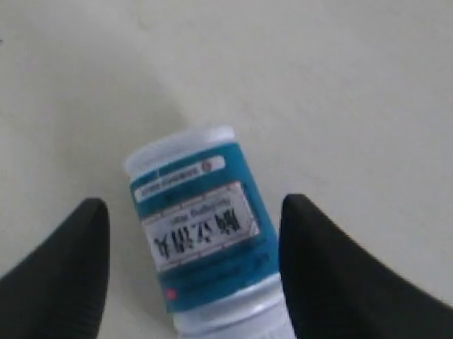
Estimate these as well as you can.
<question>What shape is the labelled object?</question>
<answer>Roughly cylindrical</answer>
<question>Shift the hand to face the point at pixel (200, 241): how much over and up or down? No need to be exact. Answer in a sentence.</question>
<answer>The offset is 0 centimetres to the right and 1 centimetre down.</answer>
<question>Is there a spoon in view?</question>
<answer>No, there is no spoon in view.</answer>
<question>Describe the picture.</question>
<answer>A blue and white object with a printed label lies on a plain pale surface, with two dark gripper fingers at the lower edges.</answer>
